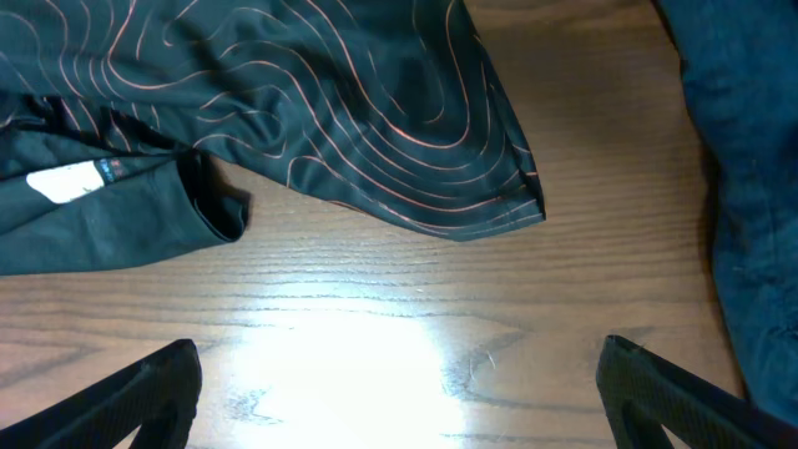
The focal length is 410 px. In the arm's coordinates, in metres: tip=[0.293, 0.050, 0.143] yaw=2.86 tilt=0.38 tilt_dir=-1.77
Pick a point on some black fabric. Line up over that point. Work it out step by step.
Black fabric: at (337, 92)
Spot straight below the gripper: (405, 266)
Offset right in the picture ≈ -0.040 m
Offset up in the picture ≈ 0.104 m
Picture right, in the arm's axes = (cos(yaw), sin(yaw)) = (cos(2.86), sin(2.86)) = (-0.961, 0.278)
Picture up, in the arm's axes = (-sin(yaw), cos(yaw)) = (-0.278, -0.961)
Move = offset right * picture right + offset up * picture up = -0.040 * (-0.961, 0.278) + 0.104 * (-0.278, -0.961) = (0.010, -0.111) m
Target = tip + move = (0.293, 0.050) + (0.010, -0.111) = (0.303, -0.061) m
Distance to move = sqrt(0.010^2 + (-0.111)^2) = 0.111 m
Lined up before moving (within 0.02 m)? 0.111 >= 0.02, so no
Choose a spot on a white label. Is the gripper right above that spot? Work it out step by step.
White label: at (67, 182)
Spot straight below the gripper: (405, 266)
Offset right in the picture ≈ -0.212 m
Offset up in the picture ≈ 0.052 m
Picture right, in the arm's axes = (cos(yaw), sin(yaw)) = (cos(2.86), sin(2.86)) = (-0.961, 0.278)
Picture up, in the arm's axes = (-sin(yaw), cos(yaw)) = (-0.278, -0.961)
Move = offset right * picture right + offset up * picture up = -0.212 * (-0.961, 0.278) + 0.052 * (-0.278, -0.961) = (0.189, -0.109) m
Target = tip + move = (0.293, 0.050) + (0.189, -0.109) = (0.482, -0.059) m
Distance to move = sqrt(0.189^2 + (-0.109)^2) = 0.218 m
Lined up (within 0.02 m)? 0.218 >= 0.02, so no
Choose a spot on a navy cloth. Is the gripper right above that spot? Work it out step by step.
Navy cloth: at (736, 35)
Spot straight below the gripper: (405, 266)
Offset right in the picture ≈ 0.173 m
Offset up in the picture ≈ 0.127 m
Picture right, in the arm's axes = (cos(yaw), sin(yaw)) = (cos(2.86), sin(2.86)) = (-0.961, 0.278)
Picture up, in the arm's axes = (-sin(yaw), cos(yaw)) = (-0.278, -0.961)
Move = offset right * picture right + offset up * picture up = 0.173 * (-0.961, 0.278) + 0.127 * (-0.278, -0.961) = (-0.202, -0.074) m
Target = tip + move = (0.293, 0.050) + (-0.202, -0.074) = (0.091, -0.024) m
Distance to move = sqrt((-0.202)^2 + (-0.074)^2) = 0.215 m
Lined up (within 0.02 m)? 0.215 >= 0.02, so no
